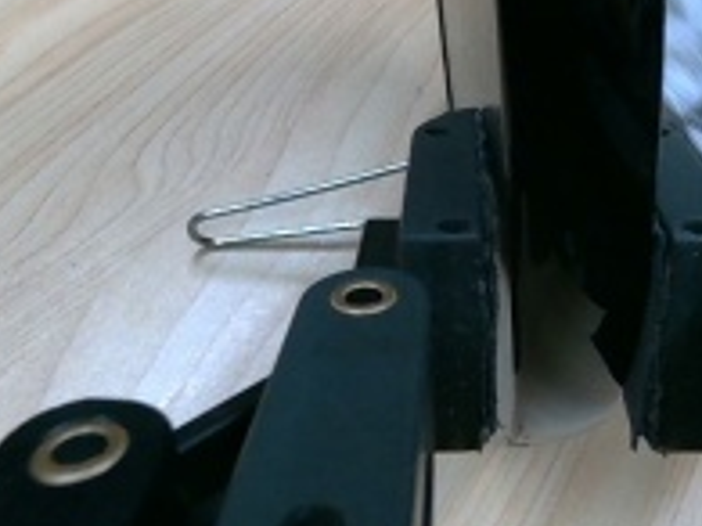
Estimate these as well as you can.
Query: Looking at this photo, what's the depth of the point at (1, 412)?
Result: Its depth is about 19.2 centimetres.
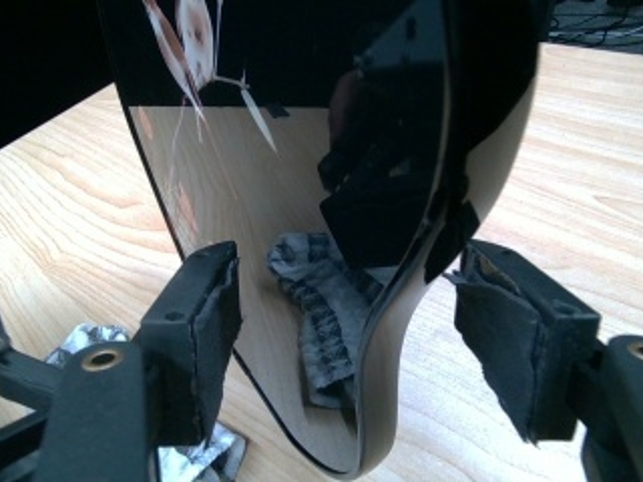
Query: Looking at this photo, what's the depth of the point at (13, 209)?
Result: Its depth is about 36.4 centimetres.
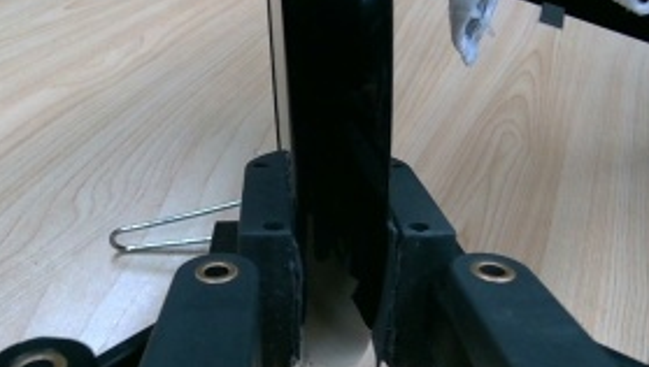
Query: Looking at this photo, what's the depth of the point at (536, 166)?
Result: Its depth is about 30.8 centimetres.
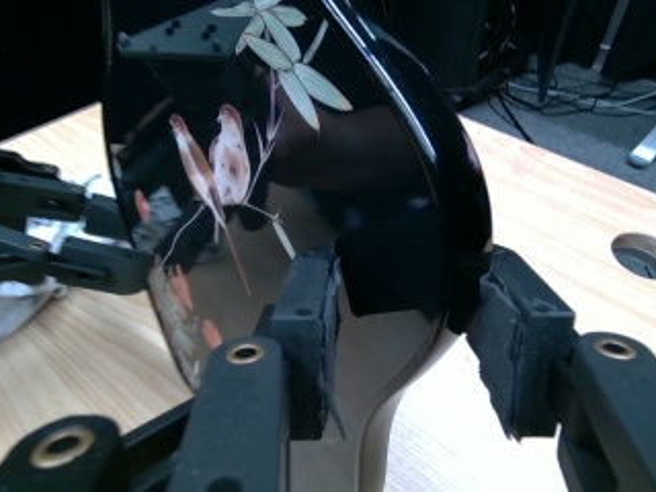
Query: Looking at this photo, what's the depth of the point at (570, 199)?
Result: Its depth is about 37.5 centimetres.
